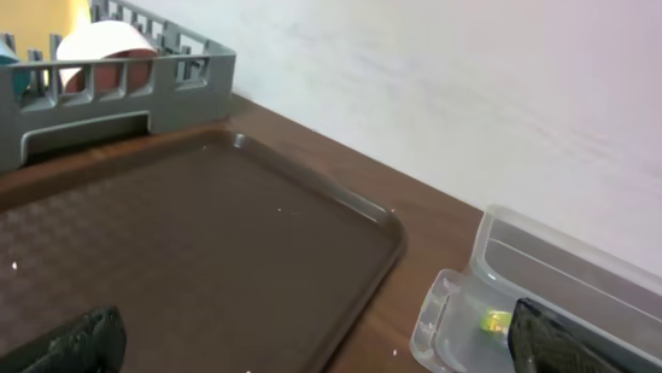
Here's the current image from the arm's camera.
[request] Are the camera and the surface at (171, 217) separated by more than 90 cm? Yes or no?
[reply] no
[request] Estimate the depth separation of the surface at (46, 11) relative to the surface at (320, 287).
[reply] 11.7 cm
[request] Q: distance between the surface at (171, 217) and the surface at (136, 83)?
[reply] 18.8 cm
